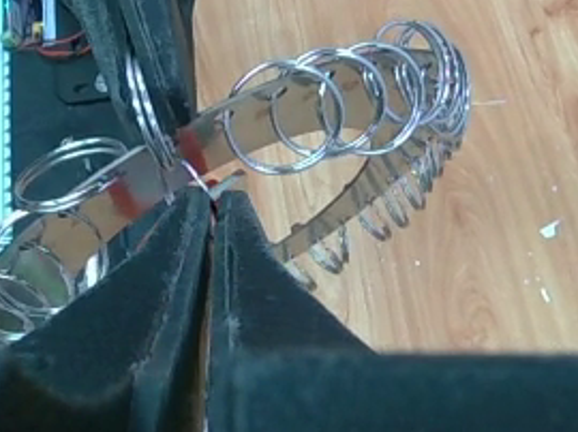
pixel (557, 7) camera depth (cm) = 59
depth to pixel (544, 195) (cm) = 55
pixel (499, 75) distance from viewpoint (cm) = 58
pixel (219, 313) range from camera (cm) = 9
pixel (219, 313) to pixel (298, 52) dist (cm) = 51
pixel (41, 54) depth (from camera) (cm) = 59
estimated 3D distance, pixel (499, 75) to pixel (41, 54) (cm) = 33
